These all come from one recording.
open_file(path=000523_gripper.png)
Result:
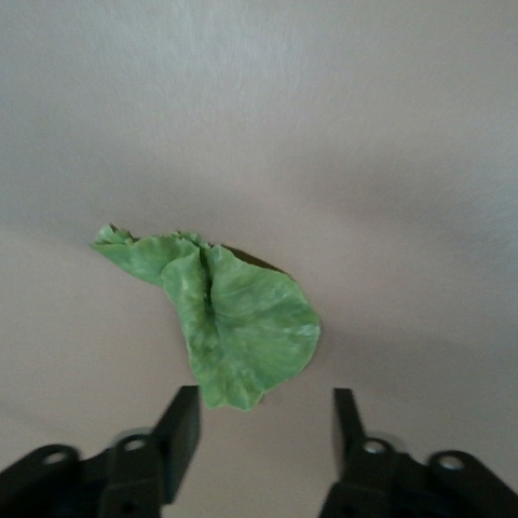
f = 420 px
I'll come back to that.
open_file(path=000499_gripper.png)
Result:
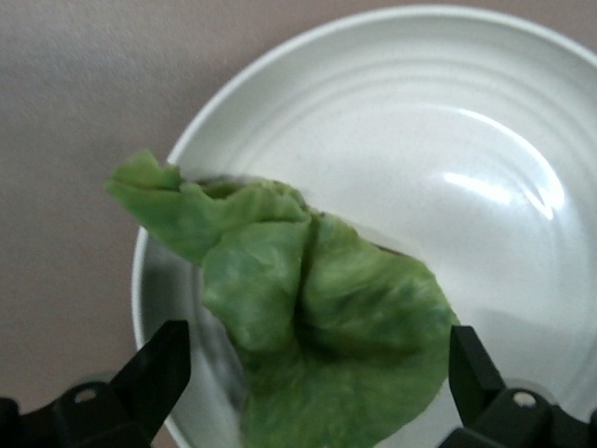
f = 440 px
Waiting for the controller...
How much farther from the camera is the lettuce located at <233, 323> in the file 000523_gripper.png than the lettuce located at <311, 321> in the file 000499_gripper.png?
10.4cm
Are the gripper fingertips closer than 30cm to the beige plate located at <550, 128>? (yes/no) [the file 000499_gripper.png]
Yes
